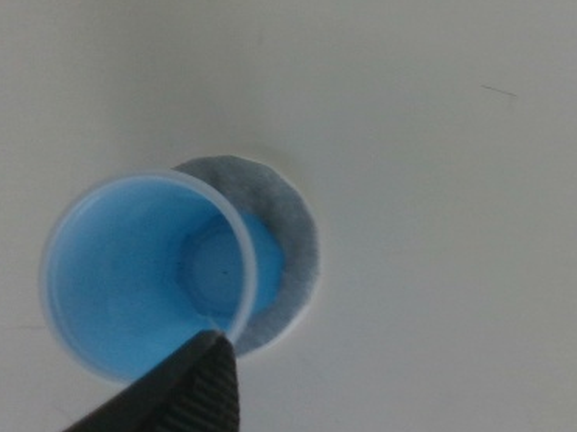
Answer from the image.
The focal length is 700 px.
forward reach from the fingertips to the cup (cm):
16.4
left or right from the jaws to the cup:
left
